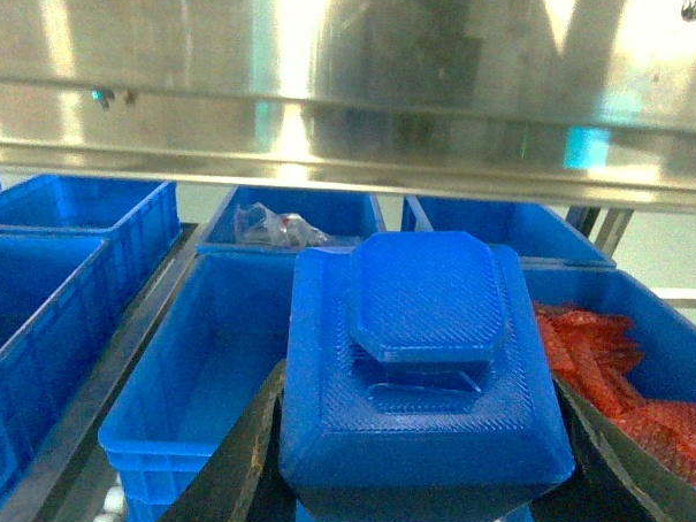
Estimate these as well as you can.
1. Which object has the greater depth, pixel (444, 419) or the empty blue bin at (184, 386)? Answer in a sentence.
Between pixel (444, 419) and the empty blue bin at (184, 386), the more distant from the lens is the empty blue bin at (184, 386).
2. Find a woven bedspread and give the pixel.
There isn't a woven bedspread in this view.
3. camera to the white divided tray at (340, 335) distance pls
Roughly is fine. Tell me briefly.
I don't see a white divided tray.
